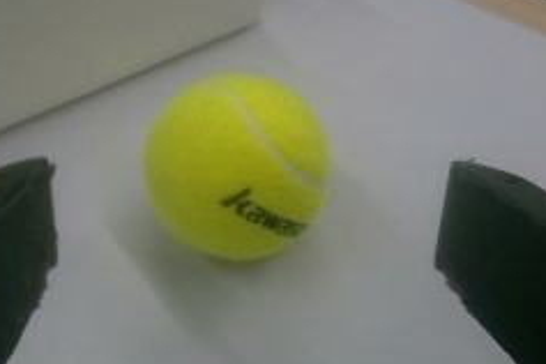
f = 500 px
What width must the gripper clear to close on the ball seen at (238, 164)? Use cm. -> 6.4
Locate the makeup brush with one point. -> Not in frame
